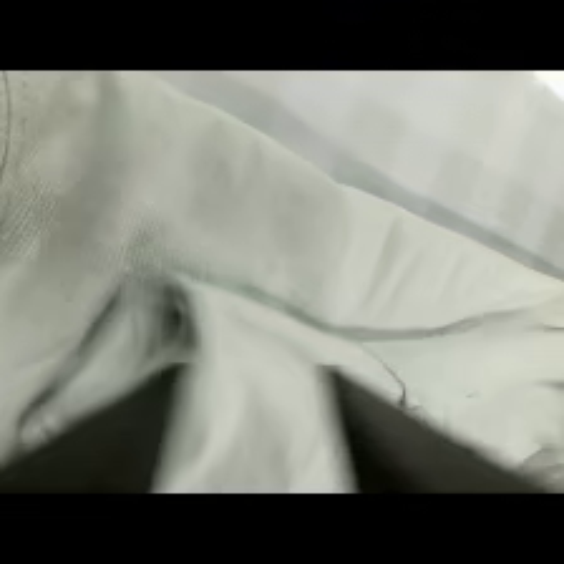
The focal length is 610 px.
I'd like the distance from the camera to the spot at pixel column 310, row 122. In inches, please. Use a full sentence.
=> The distance from the camera to the spot at pixel column 310, row 122 is 9.3 inches.
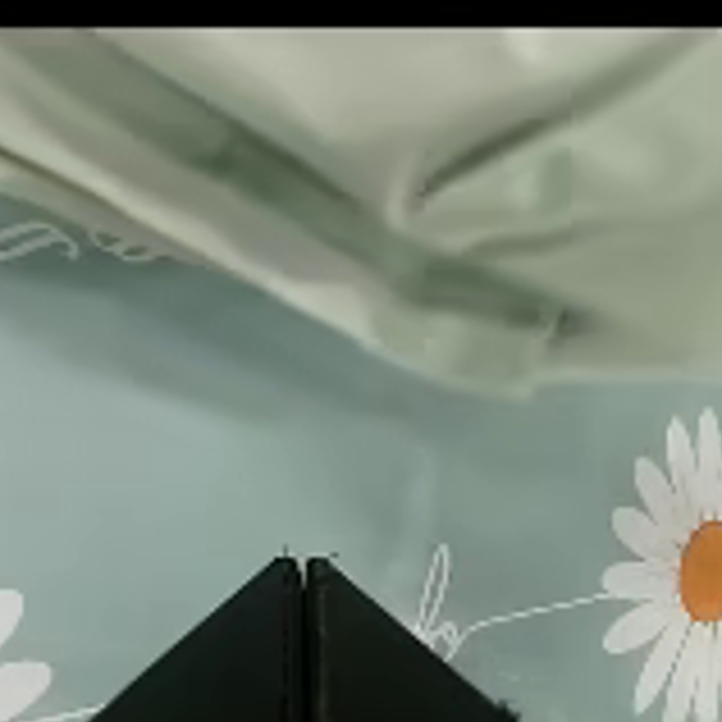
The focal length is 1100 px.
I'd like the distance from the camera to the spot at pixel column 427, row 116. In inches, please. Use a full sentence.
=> The distance from the camera to the spot at pixel column 427, row 116 is 12.9 inches.
